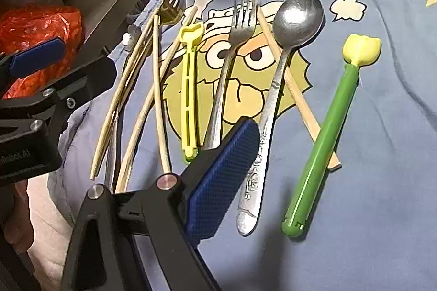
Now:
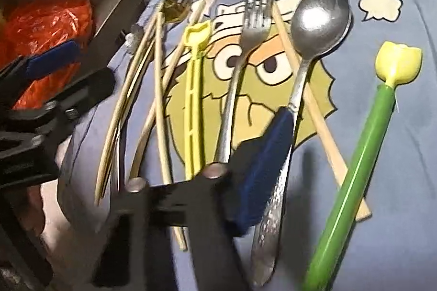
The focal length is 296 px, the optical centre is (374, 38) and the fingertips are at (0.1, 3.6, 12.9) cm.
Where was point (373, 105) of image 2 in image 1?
[341, 82]
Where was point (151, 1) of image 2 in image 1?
[145, 8]
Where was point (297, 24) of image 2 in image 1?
[278, 23]
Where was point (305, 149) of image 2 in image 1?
[285, 117]
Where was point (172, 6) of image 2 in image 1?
[166, 10]
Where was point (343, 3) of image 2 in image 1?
[318, 5]
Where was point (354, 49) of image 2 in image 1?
[326, 41]
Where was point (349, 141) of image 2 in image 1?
[321, 110]
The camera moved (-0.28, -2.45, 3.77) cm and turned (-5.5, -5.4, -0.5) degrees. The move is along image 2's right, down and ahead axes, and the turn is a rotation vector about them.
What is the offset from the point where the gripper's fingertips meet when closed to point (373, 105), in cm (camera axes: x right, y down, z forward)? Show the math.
Match in image 1: (341, 82)
Lens distortion: small
With the camera's turn undone = (341, 82) rotated by (5.5, 5.4, 0.5) degrees = (369, 53)
Shift in y = 53 - 105 = -52 px
Pixels from centre = 53 - 38 = 15 px
Depth = (focal length * move down - pixels from centre * move ahead) / shift = (296 * (-2.45) - 15 * 3.77) / (-52) = (-725.2 - 56.55) / (-52) = -781.75 / (-52) = 15.0 cm
Right of the camera = (x - centre x) * depth / focal length = (373 - 374) * 15.0 / 296 = -0.1 cm
Down from the camera = (y - centre y) * depth / focal length = (105 - 38) * 15.0 / 296 = 3.4 cm
From the fingertips = (right, down, depth) - fingertips = (-0.1, 3.4, 15.0) - (0.1, 3.6, 12.9) = (-0.2, -0.2, 2.1) cm
Would closing now pinch that exact spot? no
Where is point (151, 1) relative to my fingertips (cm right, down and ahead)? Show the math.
Match in image 1: (145, 8)
Lens distortion: too large to triangulate
Depth ≈ 23.4 cm
Right of the camera ≈ -22.5 cm
Down from the camera ≈ -3.7 cm
From the fingertips = (right, down, depth) - fingertips = (-22.5, -3.7, 23.4) - (0.1, 3.6, 12.9) = (-22.6, -7.3, 10.5) cm
Would closing now pinch that exact spot? no
